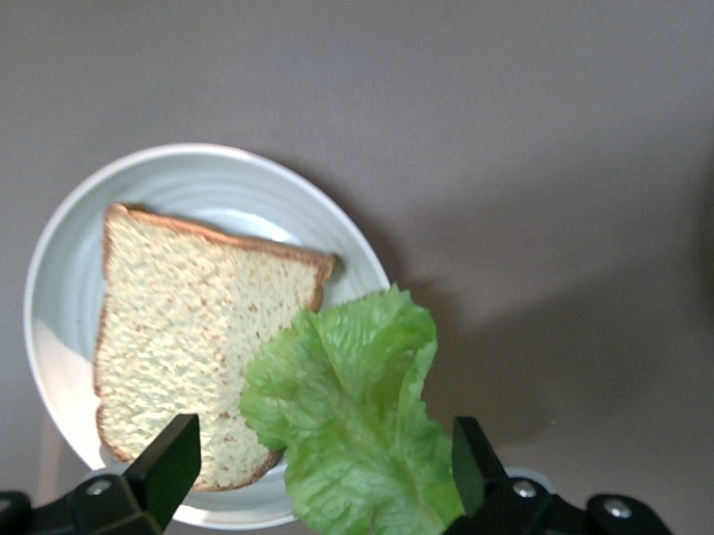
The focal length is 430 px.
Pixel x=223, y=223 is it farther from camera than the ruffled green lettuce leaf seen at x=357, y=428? yes
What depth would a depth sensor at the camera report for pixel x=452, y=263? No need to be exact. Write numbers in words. nine inches
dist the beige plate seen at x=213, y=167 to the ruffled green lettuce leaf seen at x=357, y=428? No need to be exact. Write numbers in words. five inches
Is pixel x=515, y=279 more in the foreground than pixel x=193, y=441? no
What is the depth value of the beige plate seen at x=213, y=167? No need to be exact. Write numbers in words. eight inches
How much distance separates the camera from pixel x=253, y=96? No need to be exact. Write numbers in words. nine inches
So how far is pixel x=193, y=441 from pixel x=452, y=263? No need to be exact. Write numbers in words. six inches
